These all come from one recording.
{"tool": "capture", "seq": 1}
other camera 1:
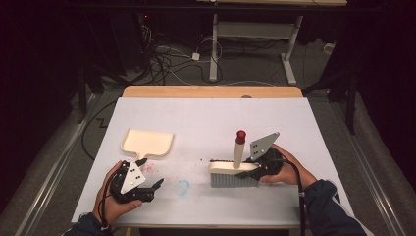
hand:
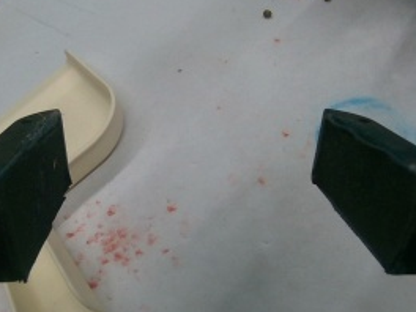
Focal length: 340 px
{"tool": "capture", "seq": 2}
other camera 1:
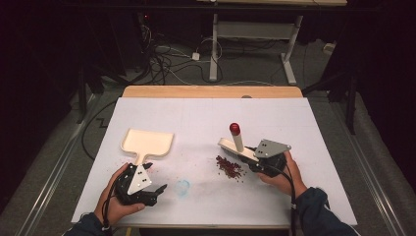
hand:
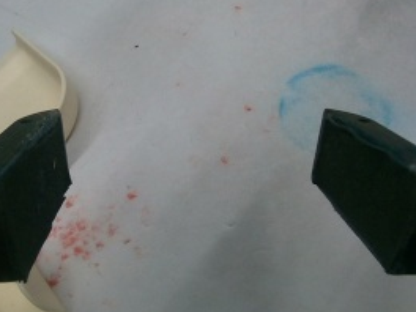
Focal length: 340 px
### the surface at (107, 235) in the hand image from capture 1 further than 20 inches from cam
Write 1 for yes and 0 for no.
0

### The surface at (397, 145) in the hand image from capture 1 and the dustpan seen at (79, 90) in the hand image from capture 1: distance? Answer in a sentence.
As the crow flies, the surface at (397, 145) in the hand image from capture 1 to the dustpan seen at (79, 90) in the hand image from capture 1 is 7.9 inches.

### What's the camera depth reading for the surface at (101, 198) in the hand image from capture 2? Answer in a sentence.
The distance from the camera to the surface at (101, 198) in the hand image from capture 2 comes out to 6.2 inches.

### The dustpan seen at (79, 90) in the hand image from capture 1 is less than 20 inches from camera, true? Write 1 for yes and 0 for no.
1

